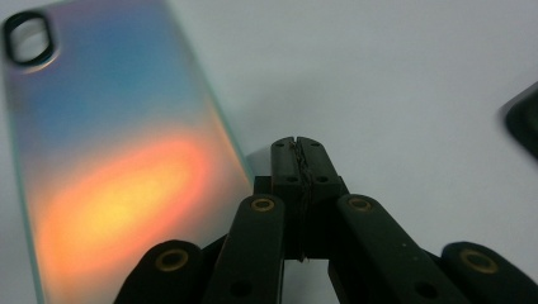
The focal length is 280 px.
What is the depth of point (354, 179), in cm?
11.4
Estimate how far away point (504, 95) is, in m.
0.14
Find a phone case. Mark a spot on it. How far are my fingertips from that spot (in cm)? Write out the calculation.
Where the fingertips would meet: at (292, 170), depth ≈ 11.4 cm
Phone case: at (133, 172), depth ≈ 10.8 cm
Forward = object depth − fingertip depth = 10.8 − 11.4 = -0.6 cm
Right of the fingertips ≈ -6.3 cm
Down from the fingertips ≈ 0.1 cm
Total distance = √(forward² + right² + down²) = √((-0.6)² + (-6.3)² + 0.1²) = 6.3 cm
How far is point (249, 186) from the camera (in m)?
0.10
